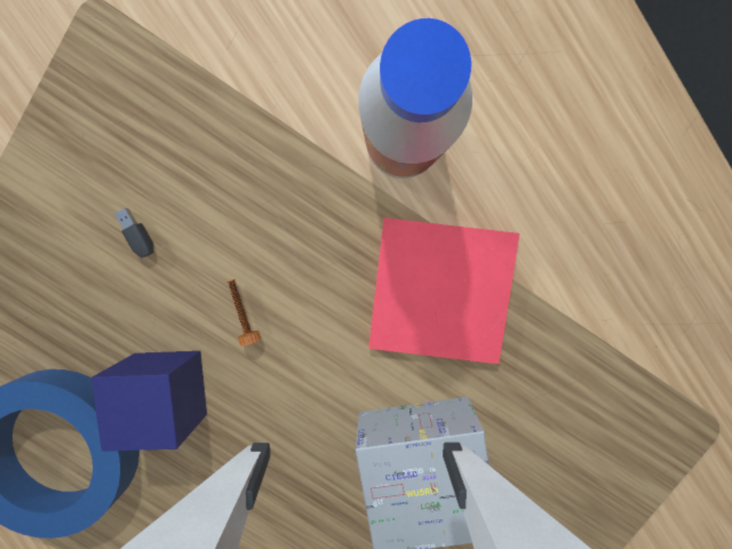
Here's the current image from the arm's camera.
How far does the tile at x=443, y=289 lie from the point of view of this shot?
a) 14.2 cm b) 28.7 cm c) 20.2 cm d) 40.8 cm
b)

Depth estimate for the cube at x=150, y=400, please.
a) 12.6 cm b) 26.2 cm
b)

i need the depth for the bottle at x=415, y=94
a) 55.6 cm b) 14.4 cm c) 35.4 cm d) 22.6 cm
b)

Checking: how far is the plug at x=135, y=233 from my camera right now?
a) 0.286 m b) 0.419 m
a)

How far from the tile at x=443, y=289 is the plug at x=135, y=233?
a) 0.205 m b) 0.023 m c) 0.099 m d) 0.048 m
a)

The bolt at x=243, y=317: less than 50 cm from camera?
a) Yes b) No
a)

